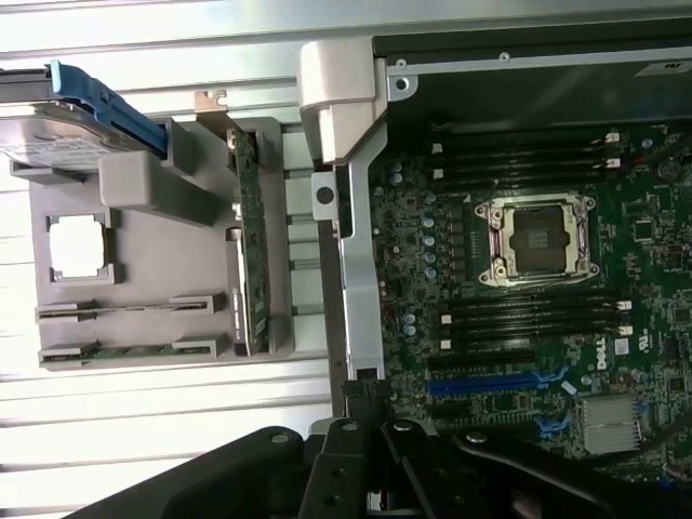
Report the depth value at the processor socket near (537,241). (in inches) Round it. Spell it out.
fourteen inches

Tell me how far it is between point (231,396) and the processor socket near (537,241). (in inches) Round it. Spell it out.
twelve inches

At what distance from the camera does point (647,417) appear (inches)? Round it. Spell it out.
fourteen inches

